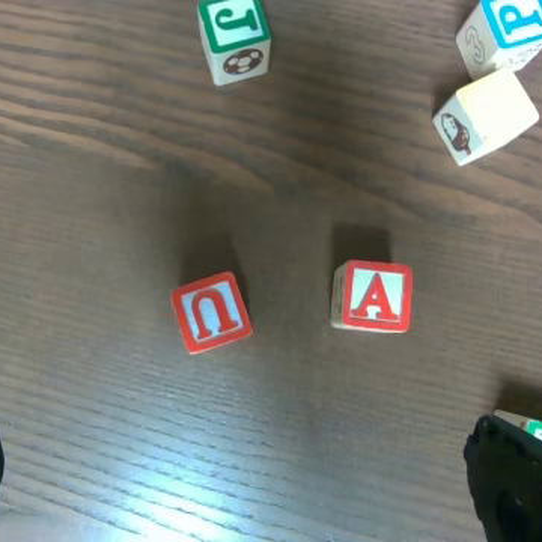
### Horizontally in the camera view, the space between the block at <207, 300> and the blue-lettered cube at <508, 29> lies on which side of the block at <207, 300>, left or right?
right

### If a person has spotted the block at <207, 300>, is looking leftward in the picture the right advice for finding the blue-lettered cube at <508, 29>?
no

